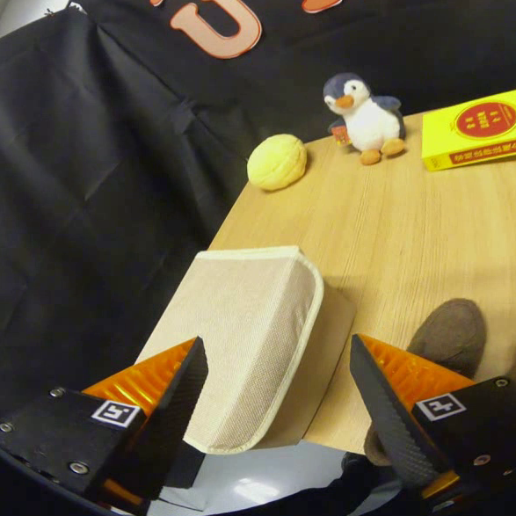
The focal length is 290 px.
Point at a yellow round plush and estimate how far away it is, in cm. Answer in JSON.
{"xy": [277, 163], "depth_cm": 69.2}
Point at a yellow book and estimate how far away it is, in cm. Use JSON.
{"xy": [488, 128], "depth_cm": 38.9}
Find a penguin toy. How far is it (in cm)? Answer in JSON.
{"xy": [363, 119], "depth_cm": 56.9}
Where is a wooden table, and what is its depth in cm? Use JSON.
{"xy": [459, 229], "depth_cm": 37.9}
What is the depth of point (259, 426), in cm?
19.9
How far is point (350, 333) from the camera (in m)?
0.376
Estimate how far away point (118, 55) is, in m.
0.895
